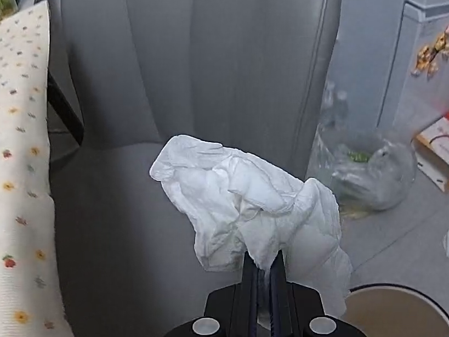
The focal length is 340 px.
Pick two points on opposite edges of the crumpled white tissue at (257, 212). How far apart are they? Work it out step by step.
True span ≈ 4.5 cm
Edges: (236, 273), (274, 165)
Apparent span = √((274 − 236)² + (273 − 165)²) = 114 px
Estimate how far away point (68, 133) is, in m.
0.948
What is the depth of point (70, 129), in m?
0.880
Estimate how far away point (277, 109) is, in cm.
31.9
